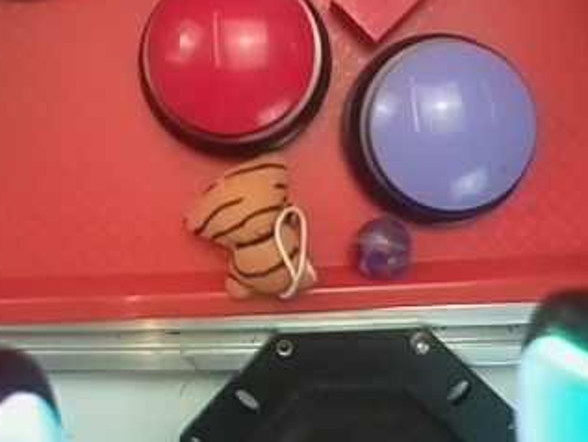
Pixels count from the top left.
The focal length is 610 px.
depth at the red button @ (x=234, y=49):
25.9 centimetres
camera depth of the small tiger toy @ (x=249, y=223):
26.6 centimetres
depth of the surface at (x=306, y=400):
26.7 centimetres
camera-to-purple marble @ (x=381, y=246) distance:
27.5 centimetres
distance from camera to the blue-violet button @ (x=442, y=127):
26.2 centimetres
